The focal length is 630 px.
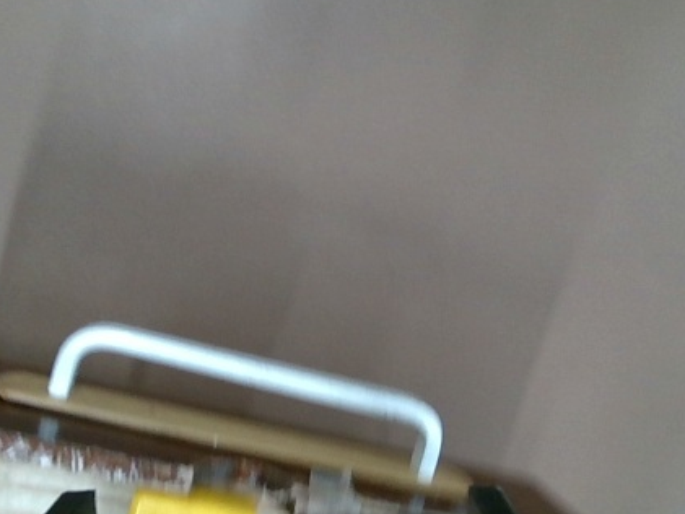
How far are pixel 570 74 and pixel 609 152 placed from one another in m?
0.058

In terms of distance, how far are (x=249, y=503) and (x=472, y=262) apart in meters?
0.228

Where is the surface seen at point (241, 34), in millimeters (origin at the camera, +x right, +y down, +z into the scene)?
(-59, -130, 368)

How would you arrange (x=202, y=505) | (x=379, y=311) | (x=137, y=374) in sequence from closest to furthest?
(x=202, y=505), (x=137, y=374), (x=379, y=311)

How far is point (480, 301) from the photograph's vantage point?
423 mm

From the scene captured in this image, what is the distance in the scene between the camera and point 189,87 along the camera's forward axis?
36.7cm

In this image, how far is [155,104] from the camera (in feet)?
1.199

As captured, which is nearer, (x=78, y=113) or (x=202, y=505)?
(x=202, y=505)

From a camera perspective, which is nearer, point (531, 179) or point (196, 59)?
point (196, 59)

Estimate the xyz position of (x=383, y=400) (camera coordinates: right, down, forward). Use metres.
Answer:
(0.017, 0.061, 0.265)

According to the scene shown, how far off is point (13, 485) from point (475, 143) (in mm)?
318

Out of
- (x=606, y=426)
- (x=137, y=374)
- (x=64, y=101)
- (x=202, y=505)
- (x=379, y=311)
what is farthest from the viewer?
(x=606, y=426)

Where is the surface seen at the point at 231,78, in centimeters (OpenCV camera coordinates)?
(-6.5, -10.5, 37.1)

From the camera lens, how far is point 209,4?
0.362 metres

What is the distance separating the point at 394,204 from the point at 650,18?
0.205 metres

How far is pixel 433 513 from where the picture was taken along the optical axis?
0.250 meters

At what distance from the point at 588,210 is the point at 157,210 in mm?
280

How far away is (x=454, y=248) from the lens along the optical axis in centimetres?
41.3

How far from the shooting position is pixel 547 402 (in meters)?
0.444

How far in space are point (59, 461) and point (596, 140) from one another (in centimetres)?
36.6

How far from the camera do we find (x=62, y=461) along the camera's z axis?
0.689 ft

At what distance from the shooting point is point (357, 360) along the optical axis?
1.358 feet
